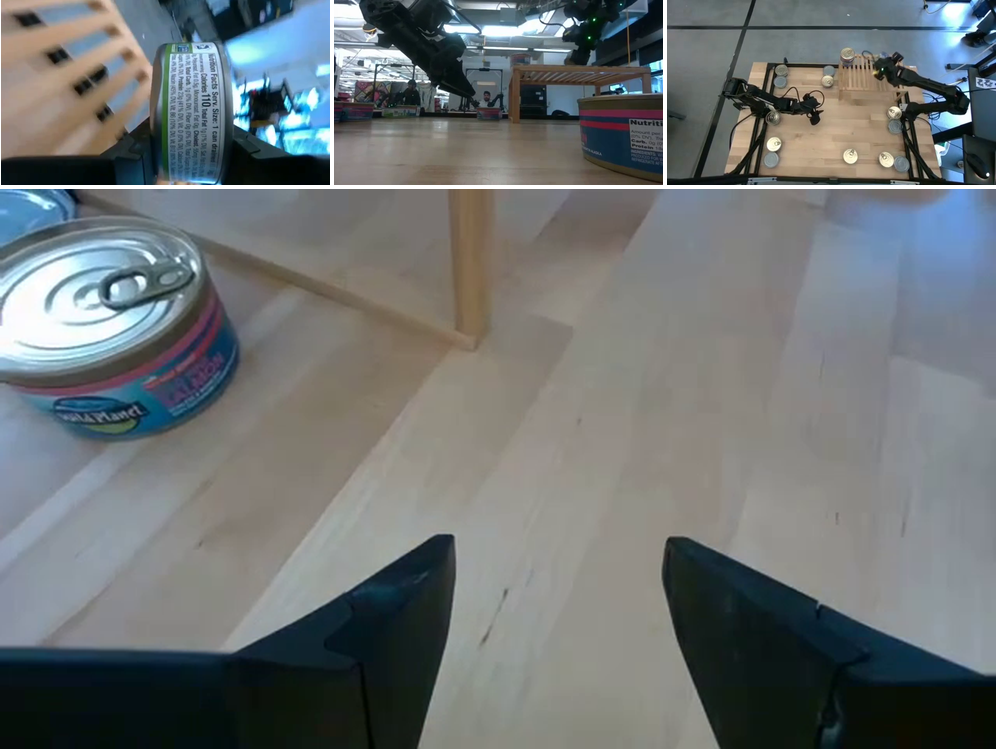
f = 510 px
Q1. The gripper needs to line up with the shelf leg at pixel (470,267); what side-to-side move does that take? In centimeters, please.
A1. 2.3 left

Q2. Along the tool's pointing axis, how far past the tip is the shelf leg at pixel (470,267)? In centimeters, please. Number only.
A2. 11.2

